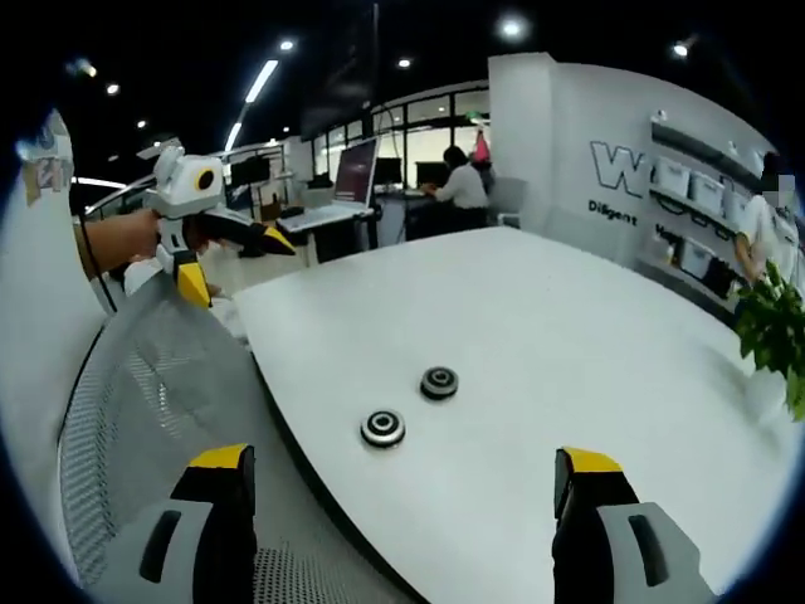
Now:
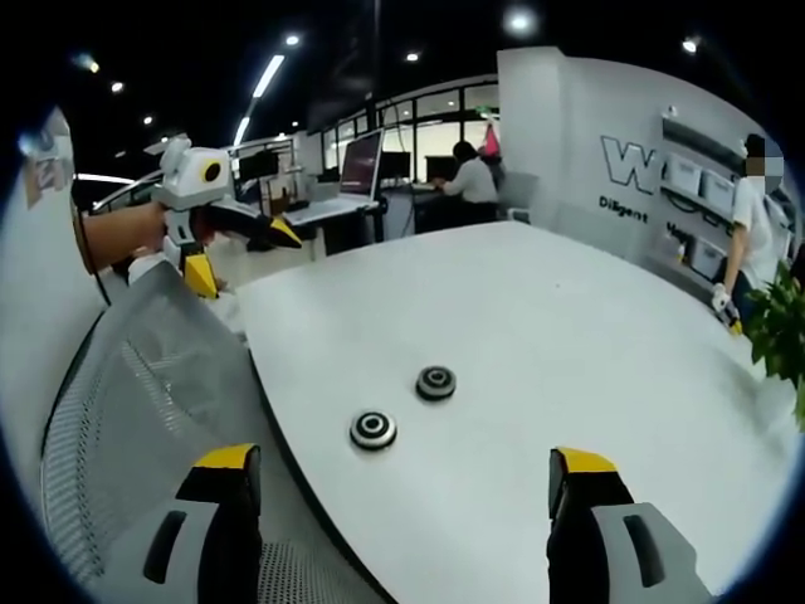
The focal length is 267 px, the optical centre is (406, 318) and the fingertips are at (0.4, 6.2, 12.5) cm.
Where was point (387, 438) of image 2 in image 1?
[397, 435]
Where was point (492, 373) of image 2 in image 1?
[491, 373]
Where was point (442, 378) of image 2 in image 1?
[445, 378]
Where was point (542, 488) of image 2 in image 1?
[546, 484]
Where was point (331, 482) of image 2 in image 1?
[344, 480]
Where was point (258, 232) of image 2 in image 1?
[251, 239]
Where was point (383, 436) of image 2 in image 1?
[392, 433]
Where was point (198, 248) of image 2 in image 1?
[190, 256]
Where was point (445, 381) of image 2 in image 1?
[448, 381]
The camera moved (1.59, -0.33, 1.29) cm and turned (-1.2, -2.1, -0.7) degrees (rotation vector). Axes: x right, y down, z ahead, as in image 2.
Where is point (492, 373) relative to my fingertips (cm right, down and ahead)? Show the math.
Same point in image 1: (491, 373)
Lens distortion: small
With the camera's turn undone = (491, 373) rotated by (1.2, 2.1, 0.7) degrees = (501, 369)
Parallax in x = 501 - 492 = 9 px, too small to triangulate
Estimated depth ≈ 31.4 cm
Right of the camera ≈ 10.7 cm
Down from the camera ≈ 6.7 cm
From the fingertips = (right, down, depth) - fingertips = (10.7, 6.7, 31.4) - (0.4, 6.2, 12.5) = (10.3, 0.5, 18.9) cm
Between the fingers? no
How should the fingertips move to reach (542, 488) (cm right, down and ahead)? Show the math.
Same point in image 1: (546, 484)
Lens distortion: too large to triangulate
Estimated depth ≈ 18.1 cm
Right of the camera ≈ 12.3 cm
Down from the camera ≈ 15.3 cm
From the fingertips = (right, down, depth) - fingertips = (12.3, 15.3, 18.1) - (0.4, 6.2, 12.5) = (11.9, 9.1, 5.6) cm
Between the fingers? no
